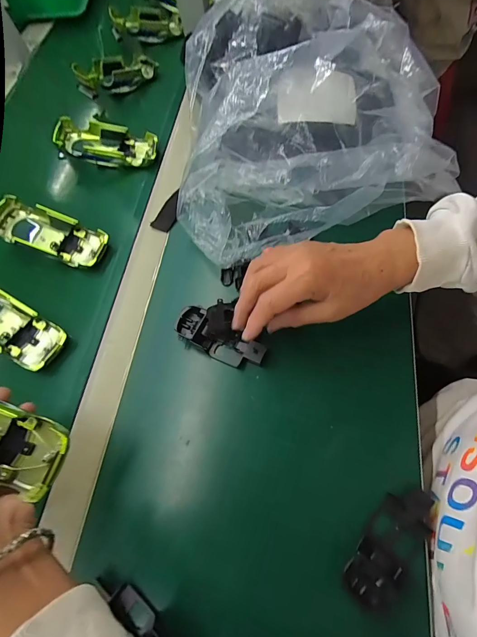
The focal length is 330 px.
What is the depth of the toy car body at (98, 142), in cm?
47.7
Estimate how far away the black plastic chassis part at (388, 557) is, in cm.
27.9
